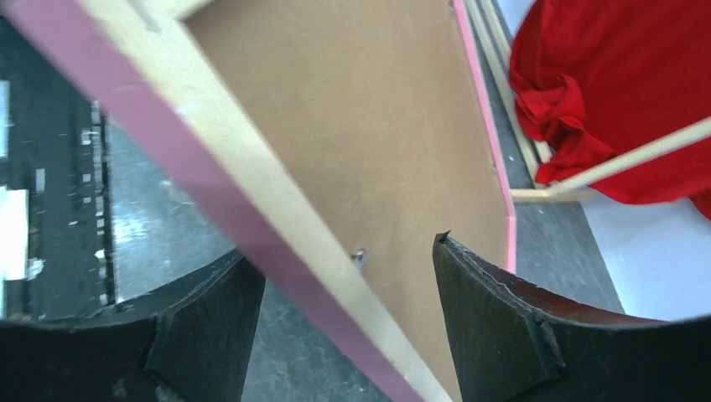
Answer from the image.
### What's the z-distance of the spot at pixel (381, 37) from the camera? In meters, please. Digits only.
0.21

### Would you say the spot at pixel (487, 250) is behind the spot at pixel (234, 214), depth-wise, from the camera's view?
yes

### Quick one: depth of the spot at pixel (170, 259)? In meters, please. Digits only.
0.31

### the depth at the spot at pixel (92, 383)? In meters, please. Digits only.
0.05

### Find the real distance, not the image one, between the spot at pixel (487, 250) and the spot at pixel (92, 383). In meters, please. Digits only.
0.36

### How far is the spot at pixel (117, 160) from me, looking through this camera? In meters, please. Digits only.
0.32

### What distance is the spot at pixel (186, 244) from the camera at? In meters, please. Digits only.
0.32

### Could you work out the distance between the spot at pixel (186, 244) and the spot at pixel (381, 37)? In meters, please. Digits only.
0.24

